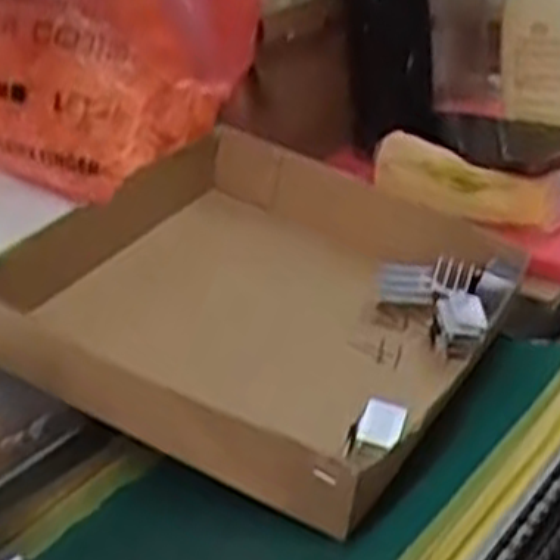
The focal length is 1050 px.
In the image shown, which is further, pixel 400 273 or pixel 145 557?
pixel 400 273

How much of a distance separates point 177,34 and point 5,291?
10.41 inches

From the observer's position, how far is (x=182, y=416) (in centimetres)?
47.6

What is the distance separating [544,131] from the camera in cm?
73.5

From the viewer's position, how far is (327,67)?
2.629 ft

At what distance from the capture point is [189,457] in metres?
0.49

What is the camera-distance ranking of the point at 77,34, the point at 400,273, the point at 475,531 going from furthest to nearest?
the point at 77,34, the point at 400,273, the point at 475,531

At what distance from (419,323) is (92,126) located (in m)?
0.25

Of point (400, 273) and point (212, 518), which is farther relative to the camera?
point (400, 273)

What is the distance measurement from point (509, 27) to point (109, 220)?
0.33 m

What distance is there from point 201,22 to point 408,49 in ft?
0.54

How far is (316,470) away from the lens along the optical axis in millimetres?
454

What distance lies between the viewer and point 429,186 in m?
0.71

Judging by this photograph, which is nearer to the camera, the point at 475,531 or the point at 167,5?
the point at 475,531

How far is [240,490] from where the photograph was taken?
484 millimetres

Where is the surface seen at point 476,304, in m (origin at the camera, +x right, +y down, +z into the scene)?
(0.112, 0.014, 0.594)

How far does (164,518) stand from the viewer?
0.49 meters

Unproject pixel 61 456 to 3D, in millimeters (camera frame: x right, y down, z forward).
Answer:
(-103, 84, 509)

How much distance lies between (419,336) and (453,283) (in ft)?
0.13

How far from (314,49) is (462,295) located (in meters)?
0.28

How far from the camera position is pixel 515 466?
499 millimetres

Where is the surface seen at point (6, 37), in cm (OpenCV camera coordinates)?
(-17.5, -15.6, 69.3)

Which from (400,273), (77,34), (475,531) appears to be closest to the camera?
(475,531)
